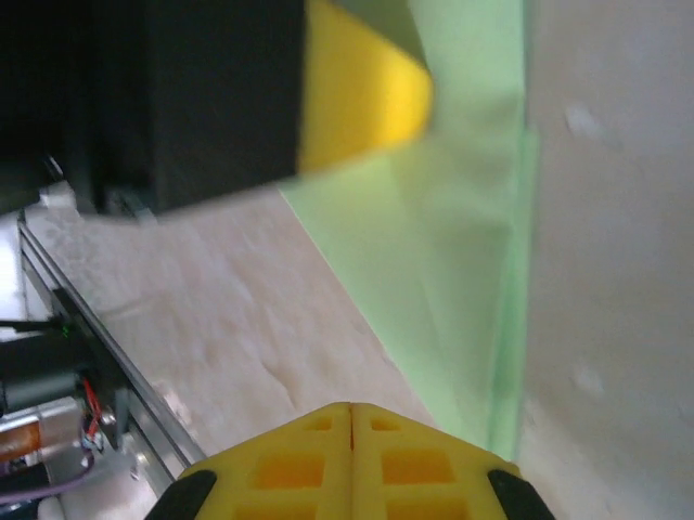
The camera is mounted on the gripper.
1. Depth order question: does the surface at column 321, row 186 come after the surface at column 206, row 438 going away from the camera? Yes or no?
no
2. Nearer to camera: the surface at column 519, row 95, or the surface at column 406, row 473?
the surface at column 406, row 473
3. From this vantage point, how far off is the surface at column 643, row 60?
approximately 78 mm
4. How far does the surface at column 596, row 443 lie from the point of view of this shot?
approximately 92 mm
